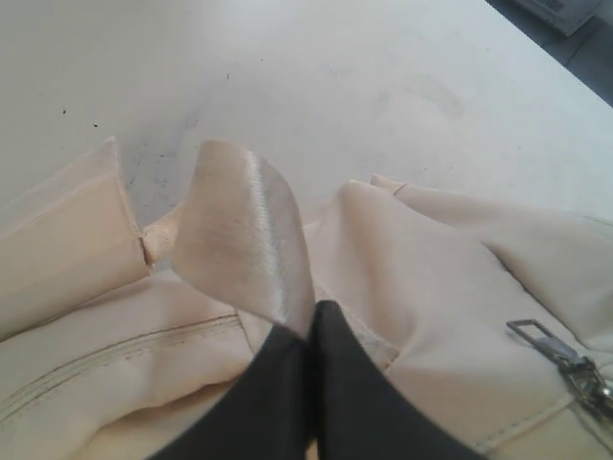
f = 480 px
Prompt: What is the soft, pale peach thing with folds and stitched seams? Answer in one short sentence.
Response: It is a piece of fabric, possibly a garment or a bag.

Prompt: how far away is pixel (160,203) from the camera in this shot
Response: Roughly 35.1 centimetres.

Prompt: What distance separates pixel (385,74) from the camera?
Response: Roughly 45.7 centimetres.

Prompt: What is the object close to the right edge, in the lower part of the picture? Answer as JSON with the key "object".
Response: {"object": "a shiny dark metal zipper pull or similar metal fastener"}

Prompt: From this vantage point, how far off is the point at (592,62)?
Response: Roughly 161.0 centimetres.

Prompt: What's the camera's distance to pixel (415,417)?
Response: Roughly 7.2 centimetres.

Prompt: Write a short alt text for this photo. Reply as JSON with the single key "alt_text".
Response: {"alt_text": "Close-up of pale peach fabric with stitched seams bunched up on a light surface, with a dark blurry shape at the bottom."}

